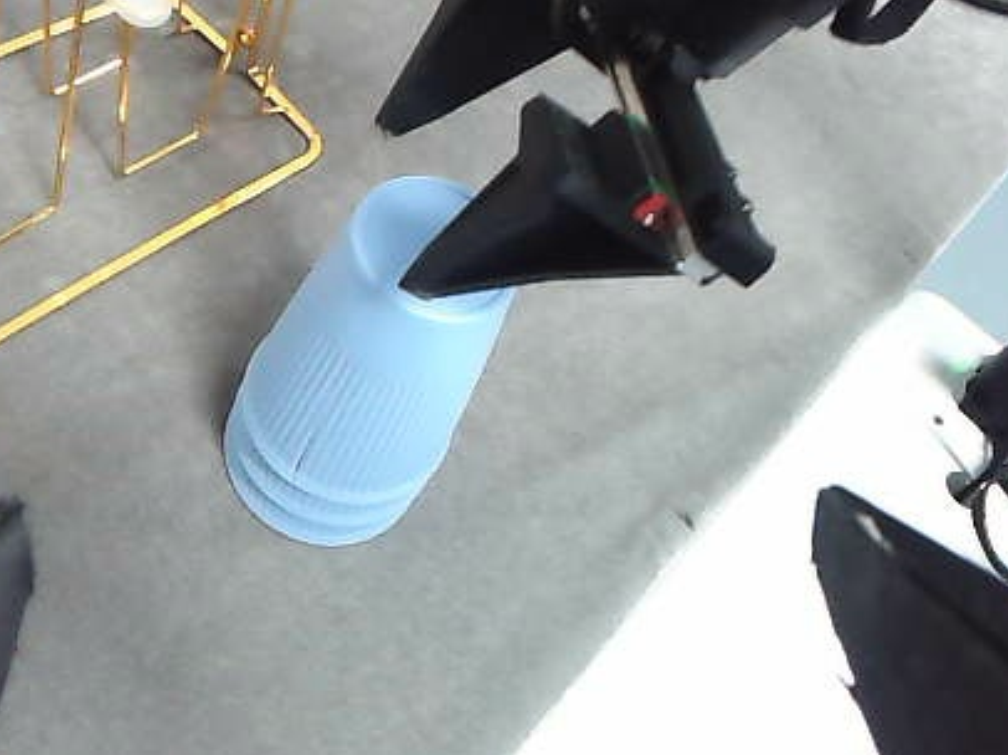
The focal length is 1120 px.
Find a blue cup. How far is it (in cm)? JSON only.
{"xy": [361, 378], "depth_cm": 36.6}
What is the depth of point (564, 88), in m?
0.647
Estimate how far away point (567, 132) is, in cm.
29.3
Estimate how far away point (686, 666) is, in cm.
46.5
